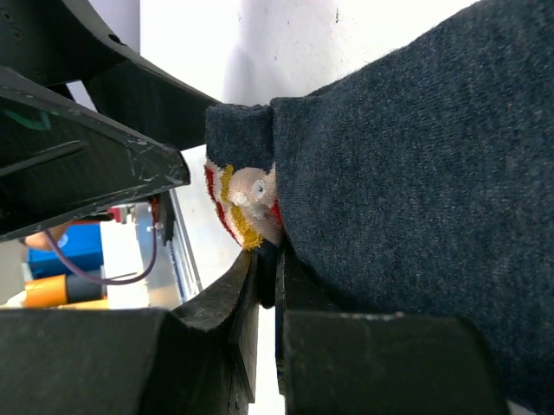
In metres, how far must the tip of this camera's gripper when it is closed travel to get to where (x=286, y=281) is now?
0.054

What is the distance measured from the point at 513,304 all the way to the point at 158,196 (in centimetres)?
44.7

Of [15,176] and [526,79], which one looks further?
[15,176]

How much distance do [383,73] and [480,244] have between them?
0.047 meters

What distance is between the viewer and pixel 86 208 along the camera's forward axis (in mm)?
125

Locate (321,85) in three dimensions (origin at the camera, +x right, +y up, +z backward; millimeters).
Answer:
(14, 44, -125)

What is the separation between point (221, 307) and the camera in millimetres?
76

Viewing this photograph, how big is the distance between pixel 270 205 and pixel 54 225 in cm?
8.2

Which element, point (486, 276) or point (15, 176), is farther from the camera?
point (15, 176)

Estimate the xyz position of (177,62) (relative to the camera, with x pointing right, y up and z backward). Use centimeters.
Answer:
(-10.4, 14.0, -33.0)

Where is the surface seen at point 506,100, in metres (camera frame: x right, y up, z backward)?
(0.043, 0.020, -0.065)

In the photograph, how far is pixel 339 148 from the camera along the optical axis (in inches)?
3.78

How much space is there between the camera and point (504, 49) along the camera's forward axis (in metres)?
0.064

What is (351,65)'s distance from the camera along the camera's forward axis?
0.360 feet

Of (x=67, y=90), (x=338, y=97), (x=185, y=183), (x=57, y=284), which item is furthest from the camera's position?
(x=57, y=284)

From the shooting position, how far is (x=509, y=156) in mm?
65

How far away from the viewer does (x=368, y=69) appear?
3.53 inches

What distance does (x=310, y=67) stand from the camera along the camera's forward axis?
130 mm

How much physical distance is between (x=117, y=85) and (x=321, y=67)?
0.113m

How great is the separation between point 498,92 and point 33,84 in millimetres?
137

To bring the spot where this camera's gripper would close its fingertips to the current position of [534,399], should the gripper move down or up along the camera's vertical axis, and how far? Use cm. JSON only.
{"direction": "down", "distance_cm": 2.0}

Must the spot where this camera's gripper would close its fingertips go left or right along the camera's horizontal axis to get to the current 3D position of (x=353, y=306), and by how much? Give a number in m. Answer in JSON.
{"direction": "right", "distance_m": 0.026}

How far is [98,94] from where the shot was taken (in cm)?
18.0

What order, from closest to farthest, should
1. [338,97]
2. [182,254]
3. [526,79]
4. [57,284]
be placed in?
1. [526,79]
2. [338,97]
3. [182,254]
4. [57,284]

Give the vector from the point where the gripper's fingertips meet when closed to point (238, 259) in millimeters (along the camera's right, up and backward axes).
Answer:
(-10, 0, 32)

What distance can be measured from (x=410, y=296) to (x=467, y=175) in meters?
0.033

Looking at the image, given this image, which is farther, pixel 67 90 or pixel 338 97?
pixel 67 90
